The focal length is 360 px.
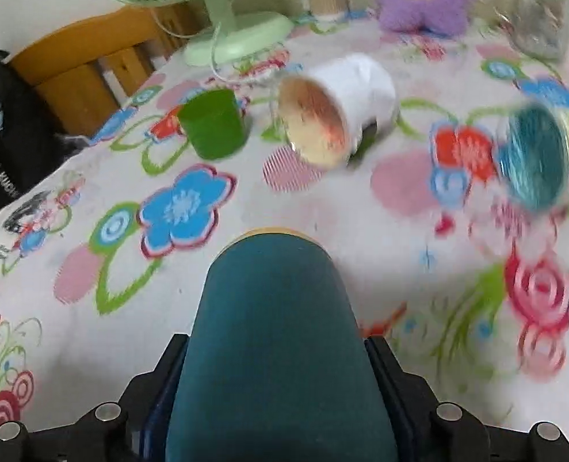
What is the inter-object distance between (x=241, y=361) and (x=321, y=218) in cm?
17.1

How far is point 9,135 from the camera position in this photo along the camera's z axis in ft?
2.192

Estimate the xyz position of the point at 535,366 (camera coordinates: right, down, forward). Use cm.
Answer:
(13.0, 6.7, 13.8)

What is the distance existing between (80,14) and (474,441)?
0.891 metres

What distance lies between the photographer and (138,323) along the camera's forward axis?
21.3cm

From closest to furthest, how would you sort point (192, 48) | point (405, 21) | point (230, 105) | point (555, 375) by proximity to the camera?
point (555, 375) < point (230, 105) < point (405, 21) < point (192, 48)

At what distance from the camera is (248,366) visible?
0.214 ft

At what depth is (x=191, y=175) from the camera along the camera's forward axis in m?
0.295

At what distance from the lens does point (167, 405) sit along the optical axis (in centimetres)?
7.3

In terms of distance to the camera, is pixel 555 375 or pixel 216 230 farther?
pixel 216 230

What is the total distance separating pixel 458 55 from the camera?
33.7 centimetres

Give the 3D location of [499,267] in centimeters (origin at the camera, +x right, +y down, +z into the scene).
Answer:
(12.5, 1.9, 17.8)

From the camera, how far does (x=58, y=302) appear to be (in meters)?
0.242

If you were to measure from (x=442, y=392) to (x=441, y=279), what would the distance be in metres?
0.064

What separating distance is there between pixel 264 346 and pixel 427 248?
157 millimetres

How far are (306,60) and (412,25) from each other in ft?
0.495

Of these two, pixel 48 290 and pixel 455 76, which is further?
pixel 455 76

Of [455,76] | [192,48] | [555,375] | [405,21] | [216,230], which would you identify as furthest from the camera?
[192,48]

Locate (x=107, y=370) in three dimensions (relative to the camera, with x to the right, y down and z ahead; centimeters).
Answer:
(-11.4, 8.9, 19.6)

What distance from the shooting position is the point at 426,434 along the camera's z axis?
65mm

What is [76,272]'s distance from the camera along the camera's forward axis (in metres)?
0.258

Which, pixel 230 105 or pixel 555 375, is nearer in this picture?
pixel 555 375

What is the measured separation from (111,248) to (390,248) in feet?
0.699
